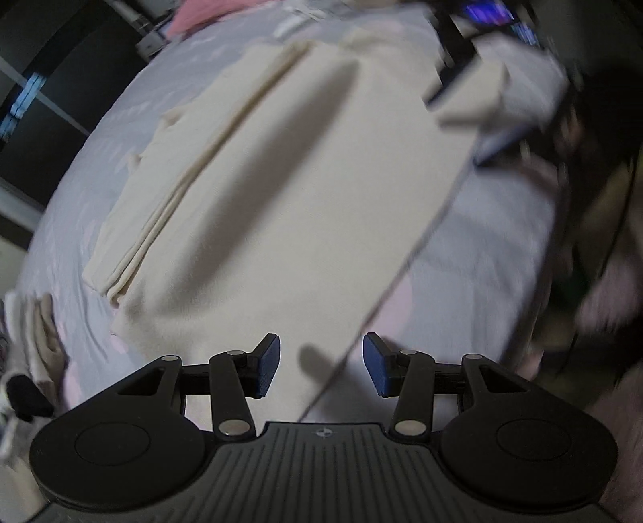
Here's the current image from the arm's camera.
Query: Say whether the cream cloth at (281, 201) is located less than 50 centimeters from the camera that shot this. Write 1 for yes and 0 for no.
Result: 1
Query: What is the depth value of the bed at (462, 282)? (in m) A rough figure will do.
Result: The distance from the camera to the bed at (462, 282) is 0.16 meters.
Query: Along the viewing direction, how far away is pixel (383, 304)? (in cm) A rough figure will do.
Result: The estimated depth of pixel (383, 304) from the camera is 17 centimeters.
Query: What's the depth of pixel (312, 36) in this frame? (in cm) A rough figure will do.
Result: Along the camera's viewing axis, pixel (312, 36) is 36 centimeters out.
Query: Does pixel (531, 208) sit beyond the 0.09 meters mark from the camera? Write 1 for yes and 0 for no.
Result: 1
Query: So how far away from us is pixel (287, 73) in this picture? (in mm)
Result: The distance from the camera to pixel (287, 73) is 322 millimeters.
